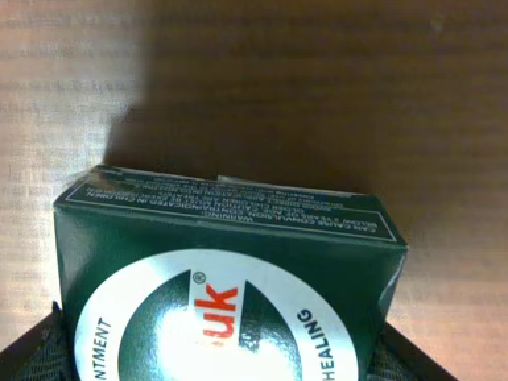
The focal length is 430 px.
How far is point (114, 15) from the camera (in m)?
0.09
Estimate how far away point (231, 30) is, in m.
0.09
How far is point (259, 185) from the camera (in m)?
0.09
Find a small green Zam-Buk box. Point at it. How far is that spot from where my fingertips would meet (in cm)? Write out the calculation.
Where the fingertips would meet: pixel (214, 346), depth ≈ 9.5 cm
Small green Zam-Buk box: pixel (228, 277), depth ≈ 7.4 cm
Forward = object depth - fingertip depth = 7.4 - 9.5 = -2.1 cm
Right of the fingertips ≈ 0.3 cm
Down from the fingertips ≈ -2.0 cm
Total distance = √(forward² + right² + down²) = √((-2.1)² + 0.3² + (-2.0)²) = 2.9 cm
